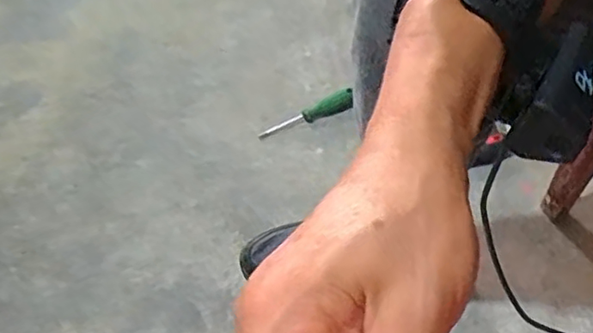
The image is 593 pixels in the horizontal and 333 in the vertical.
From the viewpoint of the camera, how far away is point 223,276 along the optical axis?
793 millimetres

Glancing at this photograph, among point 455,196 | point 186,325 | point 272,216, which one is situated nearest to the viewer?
point 455,196

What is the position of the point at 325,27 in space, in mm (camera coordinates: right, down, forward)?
(54, -226, 1027)

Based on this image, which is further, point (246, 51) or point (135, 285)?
point (246, 51)

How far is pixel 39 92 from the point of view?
95.0 cm

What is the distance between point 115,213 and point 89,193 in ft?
0.179

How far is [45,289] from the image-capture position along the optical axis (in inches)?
31.55

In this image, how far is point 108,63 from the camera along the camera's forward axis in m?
0.997

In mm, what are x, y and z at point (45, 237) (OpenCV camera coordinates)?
(-315, 95, 836)

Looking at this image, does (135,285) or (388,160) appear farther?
(135,285)

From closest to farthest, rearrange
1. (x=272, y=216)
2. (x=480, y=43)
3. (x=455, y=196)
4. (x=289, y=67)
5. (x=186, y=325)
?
(x=455, y=196), (x=480, y=43), (x=186, y=325), (x=272, y=216), (x=289, y=67)

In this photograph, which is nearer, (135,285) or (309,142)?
(135,285)

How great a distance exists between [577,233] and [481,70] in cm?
60.7

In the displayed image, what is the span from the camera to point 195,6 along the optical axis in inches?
41.58

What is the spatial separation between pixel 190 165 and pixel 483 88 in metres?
0.683

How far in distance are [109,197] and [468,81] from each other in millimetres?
705

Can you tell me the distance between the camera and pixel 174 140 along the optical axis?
899 mm

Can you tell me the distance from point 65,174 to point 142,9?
12.24 inches

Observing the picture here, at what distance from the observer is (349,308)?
0.601ft

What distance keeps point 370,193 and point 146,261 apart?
64.9cm

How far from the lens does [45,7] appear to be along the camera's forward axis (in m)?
1.036

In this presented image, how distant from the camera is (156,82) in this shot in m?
0.981

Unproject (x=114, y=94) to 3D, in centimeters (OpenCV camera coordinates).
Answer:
(-26.0, -10.2, 96.4)
